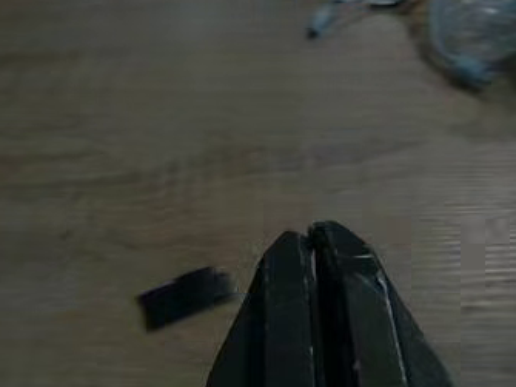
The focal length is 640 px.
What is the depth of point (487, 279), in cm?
23.4
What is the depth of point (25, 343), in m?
0.226
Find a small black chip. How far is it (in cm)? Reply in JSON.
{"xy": [187, 298], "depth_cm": 23.7}
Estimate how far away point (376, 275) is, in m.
0.087
